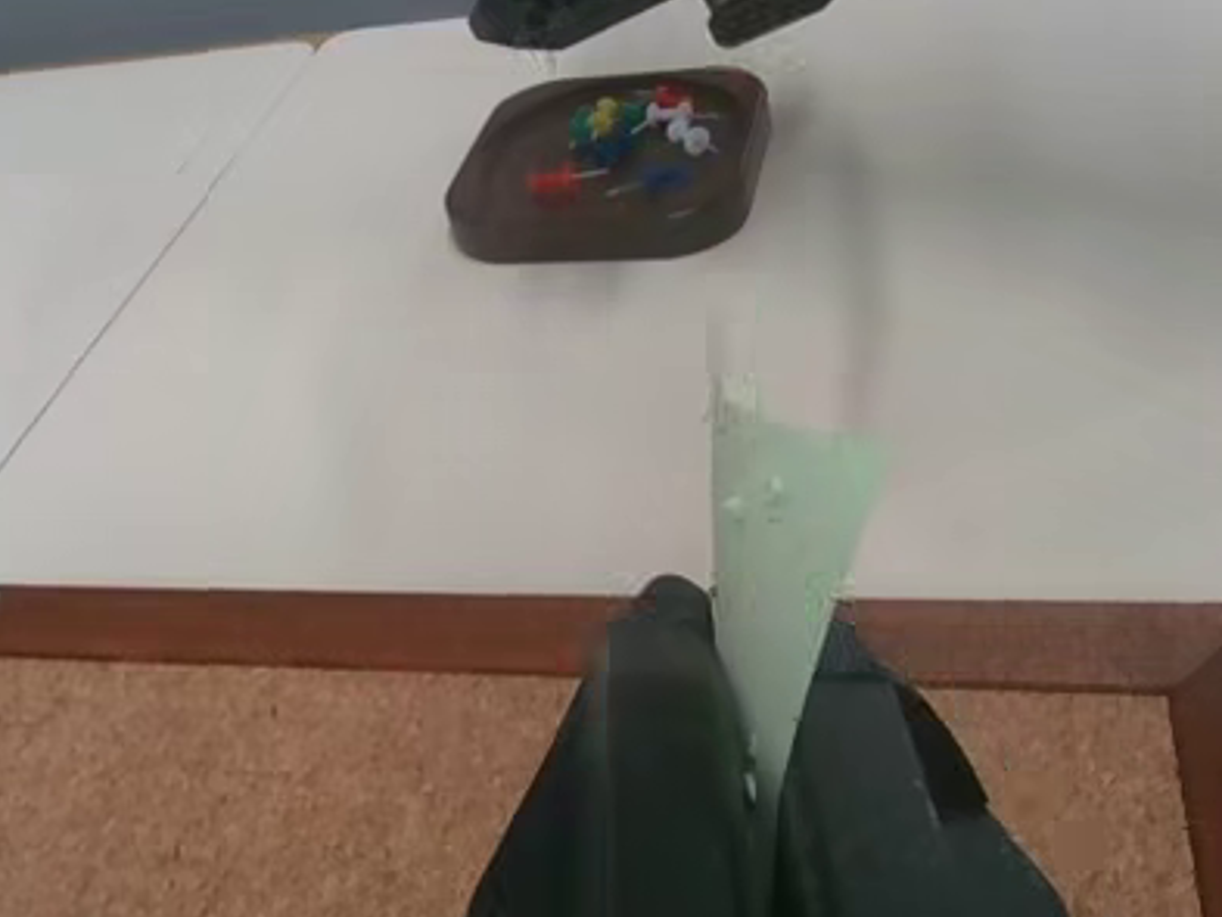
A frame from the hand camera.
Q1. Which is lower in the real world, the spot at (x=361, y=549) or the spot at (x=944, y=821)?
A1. spot at (x=361, y=549)

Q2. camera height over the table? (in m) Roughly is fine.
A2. 0.17

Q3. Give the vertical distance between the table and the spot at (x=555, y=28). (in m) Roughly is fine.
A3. 0.06

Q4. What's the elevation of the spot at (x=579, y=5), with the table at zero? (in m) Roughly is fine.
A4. 0.07

